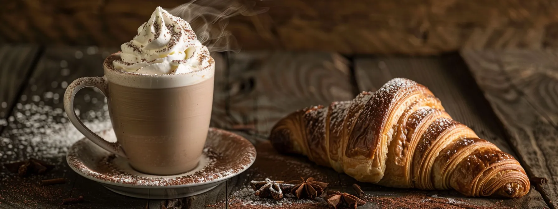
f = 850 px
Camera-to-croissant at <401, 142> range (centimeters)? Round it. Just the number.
66
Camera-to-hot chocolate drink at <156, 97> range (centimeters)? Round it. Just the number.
63
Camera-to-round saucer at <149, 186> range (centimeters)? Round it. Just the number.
62
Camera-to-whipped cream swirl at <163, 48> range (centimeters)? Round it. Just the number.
63
